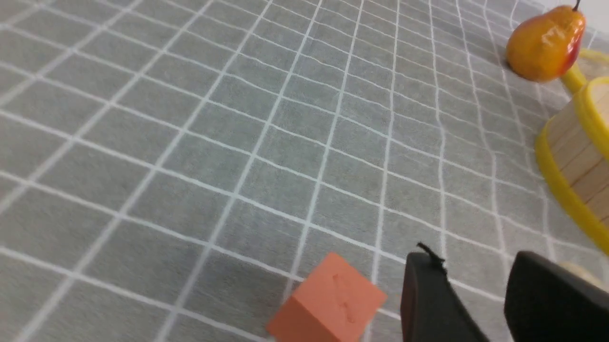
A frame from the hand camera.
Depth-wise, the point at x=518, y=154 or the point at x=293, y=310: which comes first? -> the point at x=293, y=310
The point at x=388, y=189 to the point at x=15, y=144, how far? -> 23.4 cm
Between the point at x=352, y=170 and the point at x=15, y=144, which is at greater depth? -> the point at x=352, y=170
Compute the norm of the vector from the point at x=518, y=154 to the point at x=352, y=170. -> 21.1 cm
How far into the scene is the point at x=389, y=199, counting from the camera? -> 31.0 cm
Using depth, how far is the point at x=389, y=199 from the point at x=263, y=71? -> 15.4 cm
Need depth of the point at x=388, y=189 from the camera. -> 31.8 cm
